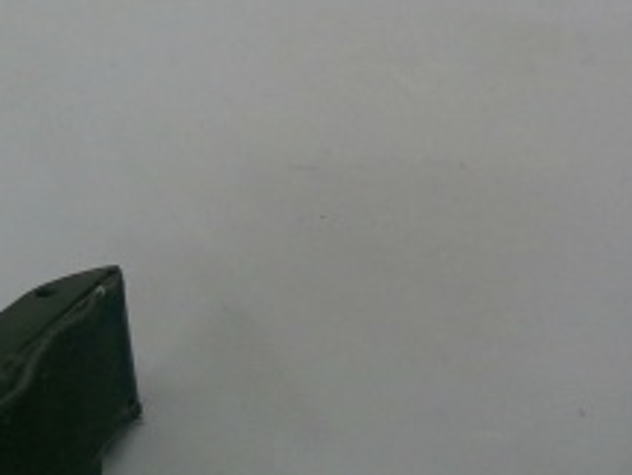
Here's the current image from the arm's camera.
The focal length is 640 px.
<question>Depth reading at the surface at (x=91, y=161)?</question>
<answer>14 centimeters.</answer>
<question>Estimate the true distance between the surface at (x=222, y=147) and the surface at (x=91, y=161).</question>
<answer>3 centimeters.</answer>
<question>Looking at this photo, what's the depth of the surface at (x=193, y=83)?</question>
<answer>15 centimeters.</answer>
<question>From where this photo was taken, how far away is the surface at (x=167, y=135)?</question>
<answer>14 centimeters.</answer>
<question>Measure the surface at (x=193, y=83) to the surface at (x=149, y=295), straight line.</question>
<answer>6 centimeters.</answer>
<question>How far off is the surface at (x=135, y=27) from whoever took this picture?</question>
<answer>16 centimeters.</answer>
